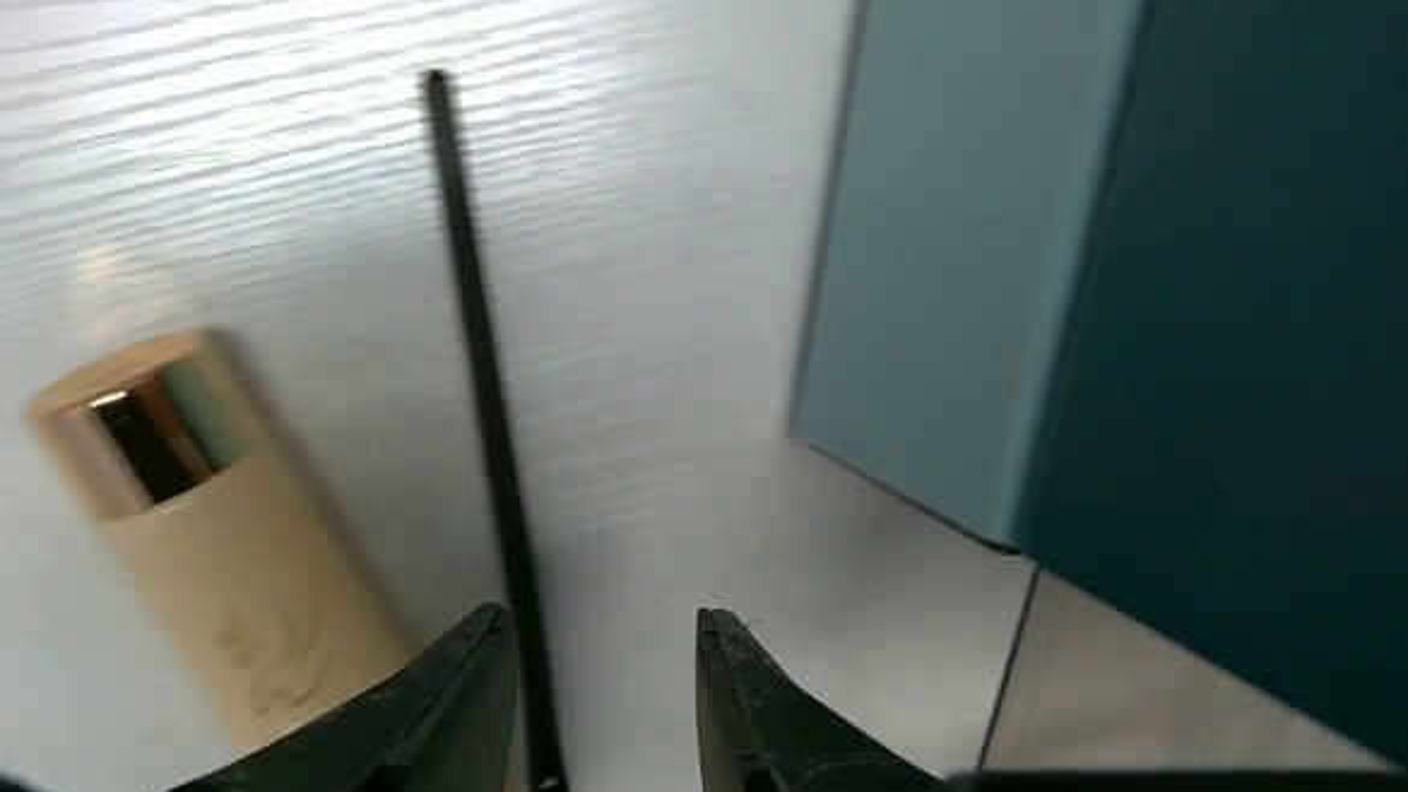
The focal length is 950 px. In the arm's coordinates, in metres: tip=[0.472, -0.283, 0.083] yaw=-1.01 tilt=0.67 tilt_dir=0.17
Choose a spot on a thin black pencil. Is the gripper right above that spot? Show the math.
Thin black pencil: pixel (545, 754)
Spot straight below the gripper: (529, 525)
Error right in the picture ≈ 0.002 m
Error up in the picture ≈ -0.059 m
Picture right, in the arm's axes = (cos(yaw), sin(yaw)) = (cos(-1.01), sin(-1.01)) = (0.532, -0.847)
Picture up, in the arm's axes = (-sin(yaw), cos(yaw)) = (0.847, 0.532)
Move = error right × picture right + error up × picture up = 0.002 × (0.532, -0.847) + (-0.059) × (0.847, 0.532) = (-0.049, -0.033) m
Goal = tip + move = (0.472, -0.283) + (-0.049, -0.033) = (0.423, -0.316) m
Distance to move = √((-0.049)² + (-0.033)²) = 0.059 m
Lined up (within 0.02 m)? 0.059 ≥ 0.02, so no
